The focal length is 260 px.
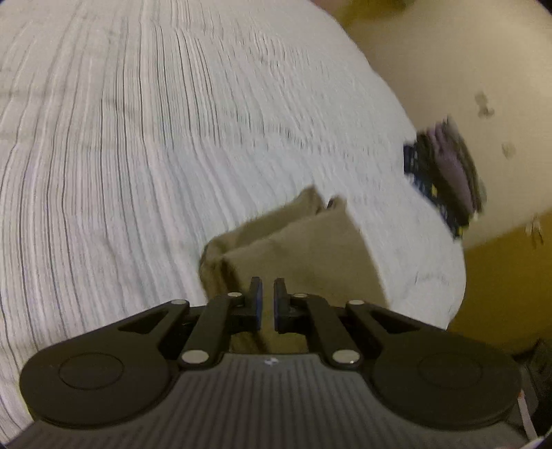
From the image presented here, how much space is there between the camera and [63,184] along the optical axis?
0.581 ft

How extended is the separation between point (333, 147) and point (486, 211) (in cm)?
155.5

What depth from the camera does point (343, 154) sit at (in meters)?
0.484

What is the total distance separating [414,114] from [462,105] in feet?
1.248

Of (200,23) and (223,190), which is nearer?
(223,190)

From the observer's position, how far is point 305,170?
1.279 feet

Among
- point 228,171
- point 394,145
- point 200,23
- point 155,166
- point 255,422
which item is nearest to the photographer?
point 255,422

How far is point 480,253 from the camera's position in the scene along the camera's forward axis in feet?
4.311

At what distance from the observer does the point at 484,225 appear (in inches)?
51.71

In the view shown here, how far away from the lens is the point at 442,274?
537 millimetres

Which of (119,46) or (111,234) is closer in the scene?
(111,234)

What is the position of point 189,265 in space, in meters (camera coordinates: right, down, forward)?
(-0.076, 0.035, 0.225)

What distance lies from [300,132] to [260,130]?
8.8 cm

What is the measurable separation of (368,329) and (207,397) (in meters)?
0.054

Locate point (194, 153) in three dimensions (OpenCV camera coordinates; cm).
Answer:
(-9.3, -8.6, 28.4)

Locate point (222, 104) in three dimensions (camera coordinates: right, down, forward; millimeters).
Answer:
(-75, -178, 340)

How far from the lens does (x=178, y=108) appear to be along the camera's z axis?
0.293 m

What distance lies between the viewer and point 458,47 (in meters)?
1.084

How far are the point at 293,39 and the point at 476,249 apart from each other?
1672 mm

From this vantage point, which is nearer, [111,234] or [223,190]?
[111,234]

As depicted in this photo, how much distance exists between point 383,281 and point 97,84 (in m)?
0.496

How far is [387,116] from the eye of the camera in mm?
769

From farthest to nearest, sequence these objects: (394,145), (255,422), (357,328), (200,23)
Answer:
(394,145), (200,23), (357,328), (255,422)
